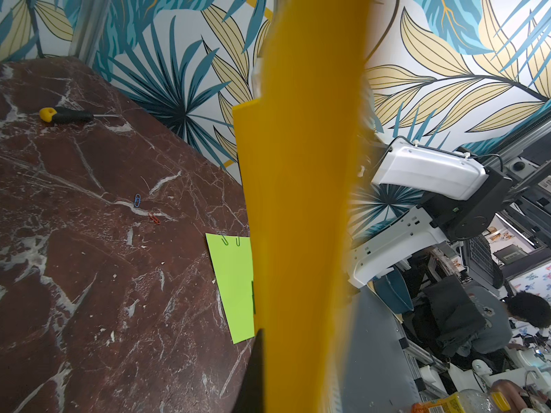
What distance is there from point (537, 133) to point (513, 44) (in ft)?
0.791

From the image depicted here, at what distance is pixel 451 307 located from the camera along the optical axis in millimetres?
2229

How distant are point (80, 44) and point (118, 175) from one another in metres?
0.387

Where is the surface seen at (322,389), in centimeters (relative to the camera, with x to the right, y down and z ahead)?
(1.2, 4.5, 6.2)

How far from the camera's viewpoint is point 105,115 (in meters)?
0.504

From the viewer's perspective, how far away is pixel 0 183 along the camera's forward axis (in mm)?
298

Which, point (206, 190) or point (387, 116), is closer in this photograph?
point (206, 190)

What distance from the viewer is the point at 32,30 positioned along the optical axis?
1.464 feet

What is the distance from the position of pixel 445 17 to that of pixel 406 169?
452mm

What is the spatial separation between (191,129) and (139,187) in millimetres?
294

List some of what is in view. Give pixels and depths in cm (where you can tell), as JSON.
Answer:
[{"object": "loose red paperclip", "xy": [153, 218], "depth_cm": 43.5}, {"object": "sheet", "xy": [303, 214]}, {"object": "yellow-handled screwdriver", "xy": [65, 115], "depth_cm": 40.7}, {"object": "loose blue paperclip", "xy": [137, 200], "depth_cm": 43.4}]

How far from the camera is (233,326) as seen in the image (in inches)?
16.55

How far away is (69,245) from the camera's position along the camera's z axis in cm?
31.3

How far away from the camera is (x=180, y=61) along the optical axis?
0.595 meters

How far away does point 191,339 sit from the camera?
35.6cm

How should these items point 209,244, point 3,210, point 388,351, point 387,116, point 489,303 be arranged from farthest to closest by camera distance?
1. point 489,303
2. point 388,351
3. point 387,116
4. point 209,244
5. point 3,210

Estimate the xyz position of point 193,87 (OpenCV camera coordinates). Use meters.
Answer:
(-0.225, -0.306, 0.625)

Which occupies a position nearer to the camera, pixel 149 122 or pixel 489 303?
pixel 149 122
